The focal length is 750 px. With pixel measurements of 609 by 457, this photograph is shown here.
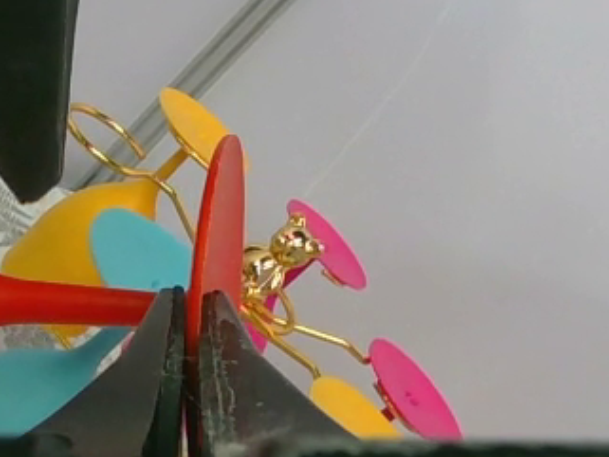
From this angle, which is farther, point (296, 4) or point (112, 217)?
point (296, 4)

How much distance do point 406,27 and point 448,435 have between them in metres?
0.510

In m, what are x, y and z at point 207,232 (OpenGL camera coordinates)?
(-0.019, -0.001, -0.144)

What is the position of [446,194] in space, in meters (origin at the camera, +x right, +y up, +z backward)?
(0.135, 0.034, -0.747)

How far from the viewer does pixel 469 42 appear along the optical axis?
771 millimetres

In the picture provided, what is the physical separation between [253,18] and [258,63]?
5.6 cm

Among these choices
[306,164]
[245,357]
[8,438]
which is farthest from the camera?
[306,164]

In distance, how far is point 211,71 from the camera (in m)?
0.932

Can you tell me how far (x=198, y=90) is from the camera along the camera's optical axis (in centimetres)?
94.3

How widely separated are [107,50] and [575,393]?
0.607 m

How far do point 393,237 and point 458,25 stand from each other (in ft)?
0.746

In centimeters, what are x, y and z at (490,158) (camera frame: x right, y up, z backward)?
(17.3, 6.7, -73.2)

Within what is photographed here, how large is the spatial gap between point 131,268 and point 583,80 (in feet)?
1.808

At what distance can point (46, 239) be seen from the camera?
1.544 feet

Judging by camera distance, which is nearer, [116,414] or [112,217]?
[116,414]

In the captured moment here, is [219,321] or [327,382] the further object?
[327,382]

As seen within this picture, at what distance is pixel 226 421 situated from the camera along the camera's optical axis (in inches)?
3.26

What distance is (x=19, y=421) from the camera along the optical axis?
0.282 meters

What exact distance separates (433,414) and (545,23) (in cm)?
45.4

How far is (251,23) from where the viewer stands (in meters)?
0.909

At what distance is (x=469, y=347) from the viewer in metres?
0.704

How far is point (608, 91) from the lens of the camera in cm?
69.0

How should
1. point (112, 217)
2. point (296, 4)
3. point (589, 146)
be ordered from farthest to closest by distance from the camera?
point (296, 4) > point (589, 146) > point (112, 217)
